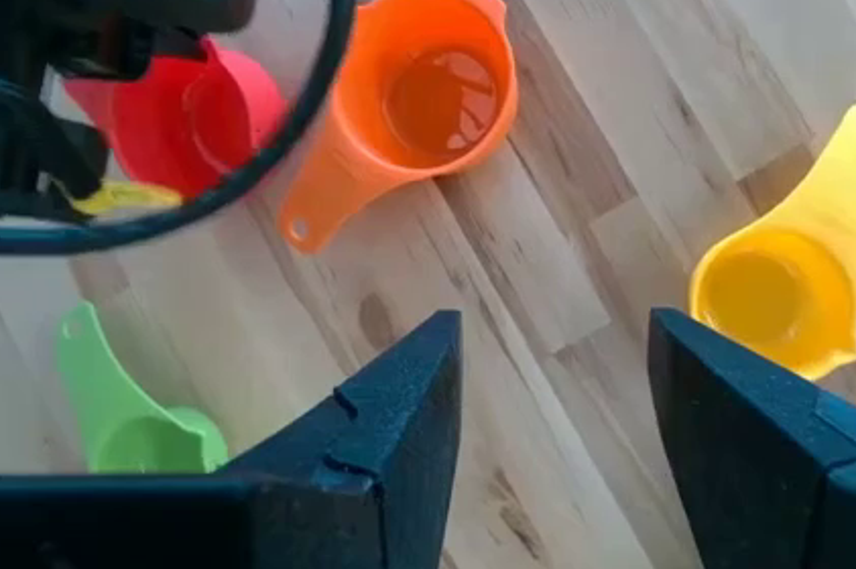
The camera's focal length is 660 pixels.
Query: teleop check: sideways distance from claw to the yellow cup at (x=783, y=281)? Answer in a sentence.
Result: I need to move sideways to line up with the yellow cup at (x=783, y=281), and the move is 12.7cm right.
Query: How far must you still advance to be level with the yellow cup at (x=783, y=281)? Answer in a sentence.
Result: Along the gripper's pointing direction, the yellow cup at (x=783, y=281) lies ahead of the fingertips by 19.5cm.
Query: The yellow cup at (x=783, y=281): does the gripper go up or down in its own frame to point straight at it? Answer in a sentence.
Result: In the end effector's frame, pointing straight at the yellow cup at (x=783, y=281) requires the gripper to move down.
